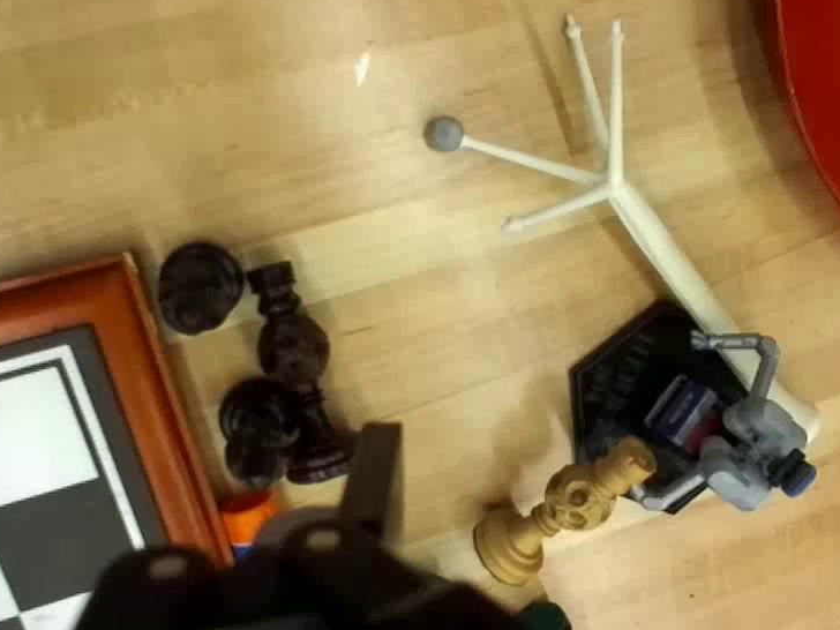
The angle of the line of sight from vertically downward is 14°.
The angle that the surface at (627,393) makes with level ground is 5°.
